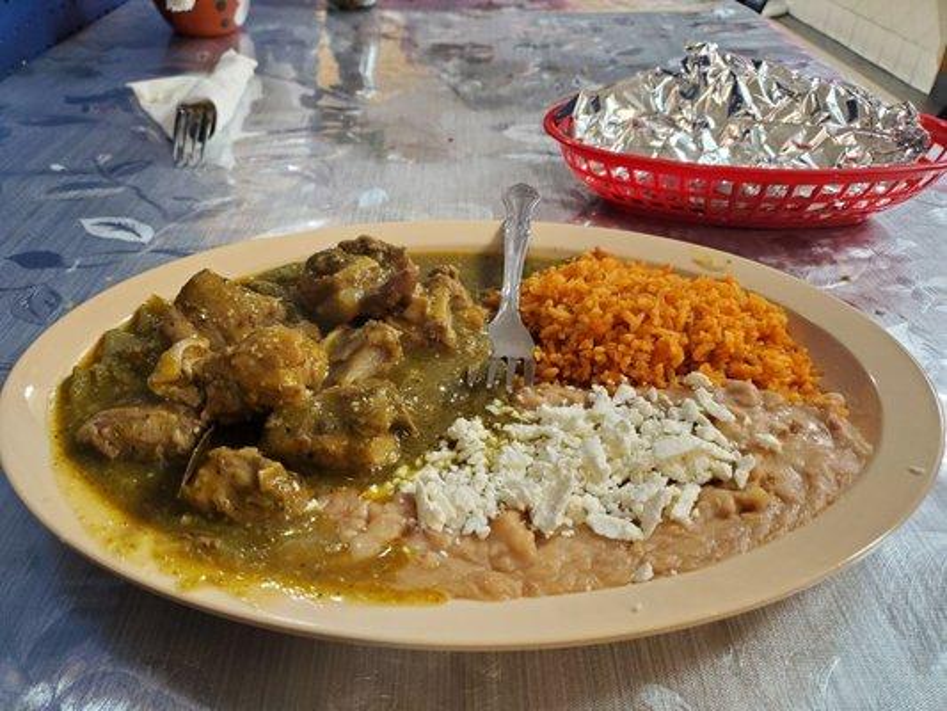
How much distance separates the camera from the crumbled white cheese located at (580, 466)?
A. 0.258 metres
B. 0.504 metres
B.
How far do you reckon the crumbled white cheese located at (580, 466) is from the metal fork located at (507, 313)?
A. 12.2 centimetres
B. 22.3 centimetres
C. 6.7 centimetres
A.
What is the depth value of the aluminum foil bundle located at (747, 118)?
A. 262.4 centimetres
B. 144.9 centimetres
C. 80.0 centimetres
C.
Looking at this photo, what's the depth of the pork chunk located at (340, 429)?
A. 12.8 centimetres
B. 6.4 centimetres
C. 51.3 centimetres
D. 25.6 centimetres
C.
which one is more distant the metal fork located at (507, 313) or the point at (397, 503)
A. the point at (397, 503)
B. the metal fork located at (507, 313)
B.
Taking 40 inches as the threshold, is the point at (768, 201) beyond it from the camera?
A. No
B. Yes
A.
